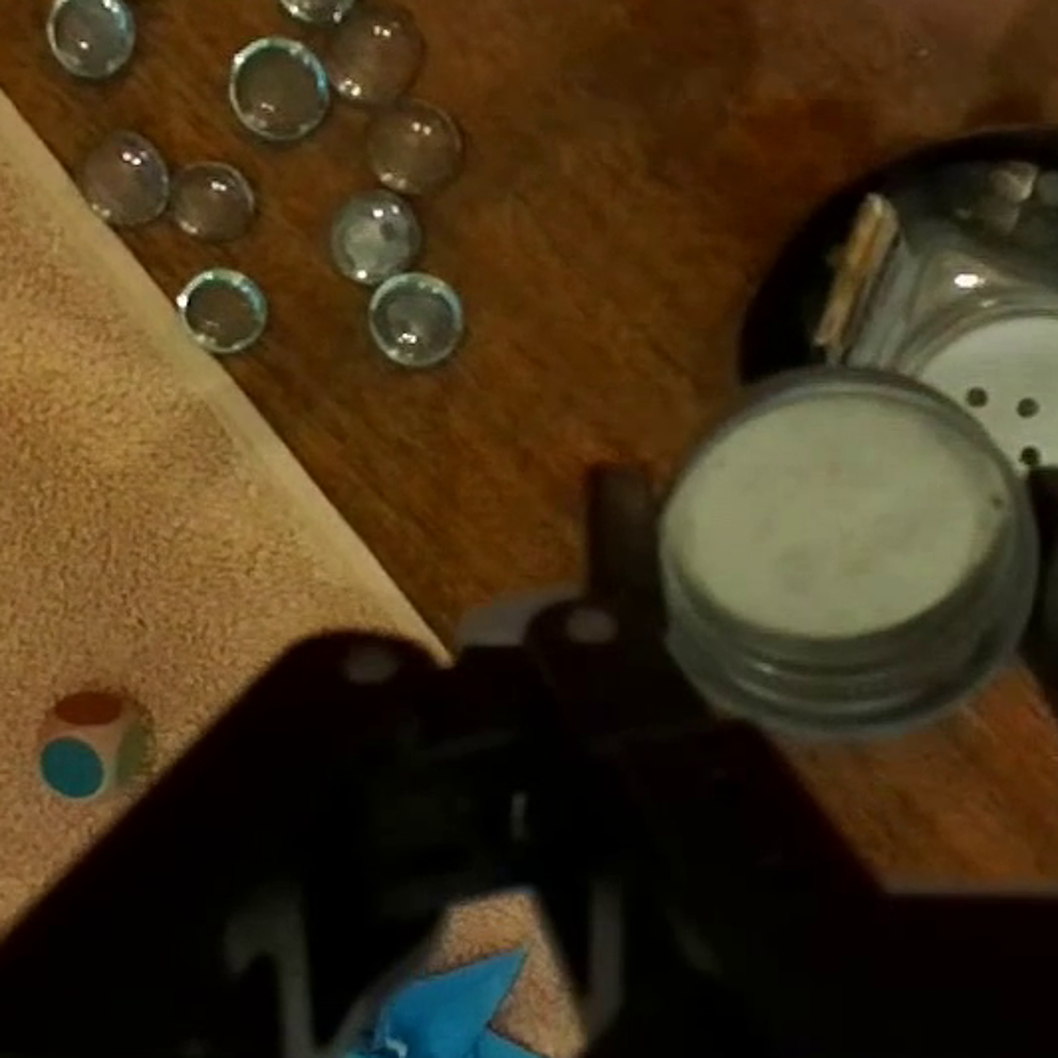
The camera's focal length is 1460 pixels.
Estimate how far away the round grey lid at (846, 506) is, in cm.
16.7
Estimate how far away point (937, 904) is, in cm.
8.9
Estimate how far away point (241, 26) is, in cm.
30.7
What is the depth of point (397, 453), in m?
0.333
